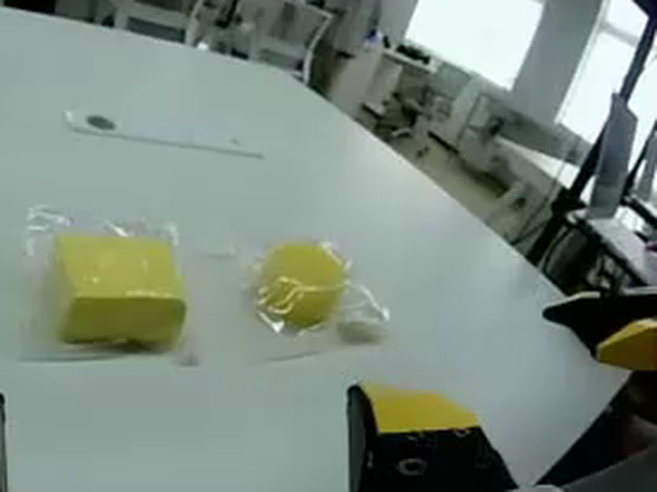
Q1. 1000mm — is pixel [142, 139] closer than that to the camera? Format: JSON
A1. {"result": true}

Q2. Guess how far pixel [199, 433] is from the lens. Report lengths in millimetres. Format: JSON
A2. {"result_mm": 301}

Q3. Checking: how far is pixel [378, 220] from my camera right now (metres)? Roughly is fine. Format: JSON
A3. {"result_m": 0.74}

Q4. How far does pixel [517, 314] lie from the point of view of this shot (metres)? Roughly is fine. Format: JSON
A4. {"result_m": 0.69}

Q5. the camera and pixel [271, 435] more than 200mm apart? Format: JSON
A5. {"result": true}

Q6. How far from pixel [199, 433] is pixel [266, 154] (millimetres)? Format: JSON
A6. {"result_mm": 536}

